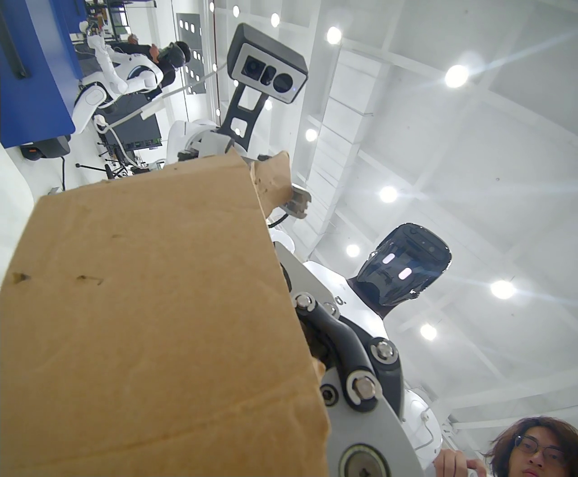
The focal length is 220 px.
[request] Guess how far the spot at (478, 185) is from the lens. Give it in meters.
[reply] 3.96 m
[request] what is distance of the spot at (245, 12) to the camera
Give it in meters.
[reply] 5.65 m
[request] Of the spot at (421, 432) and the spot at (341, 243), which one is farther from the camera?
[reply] the spot at (341, 243)
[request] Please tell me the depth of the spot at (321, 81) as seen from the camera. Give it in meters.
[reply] 5.41 m
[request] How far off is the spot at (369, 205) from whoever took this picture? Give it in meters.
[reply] 5.82 m
